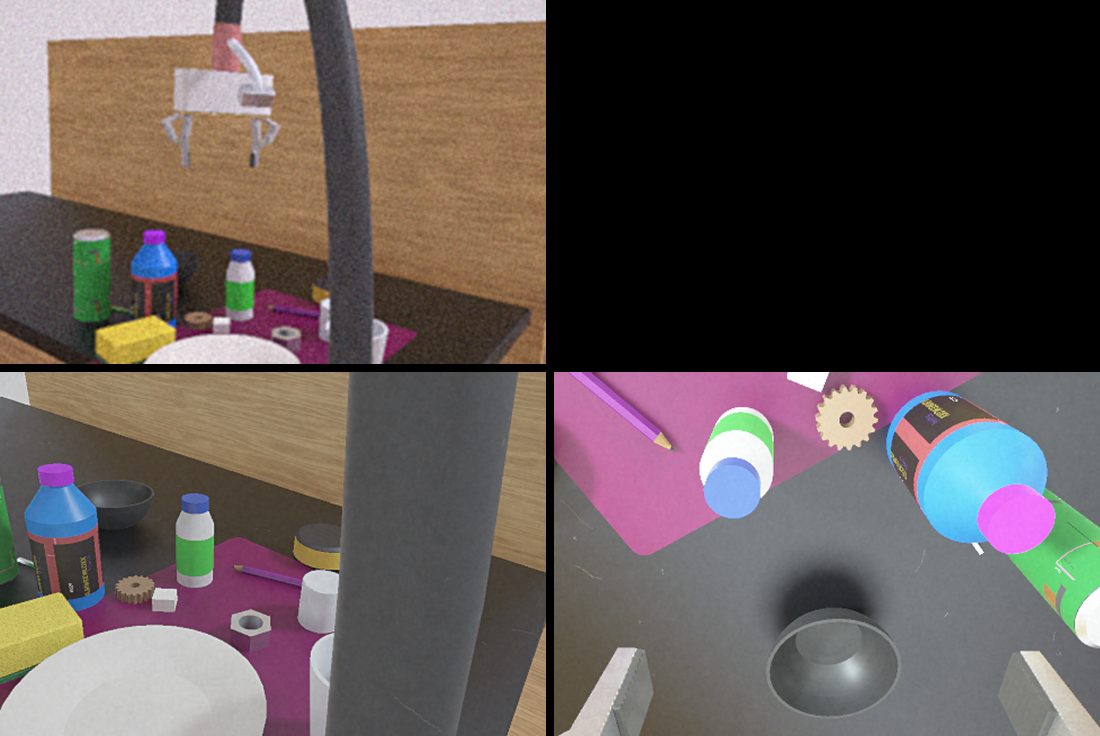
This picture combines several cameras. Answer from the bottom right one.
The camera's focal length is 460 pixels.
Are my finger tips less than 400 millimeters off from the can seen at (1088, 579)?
yes

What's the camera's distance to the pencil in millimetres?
approximately 311 millimeters

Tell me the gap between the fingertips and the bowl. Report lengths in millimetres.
approximately 321 millimeters

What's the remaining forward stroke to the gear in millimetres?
approximately 229 millimeters

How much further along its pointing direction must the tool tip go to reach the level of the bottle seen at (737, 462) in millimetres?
approximately 140 millimeters

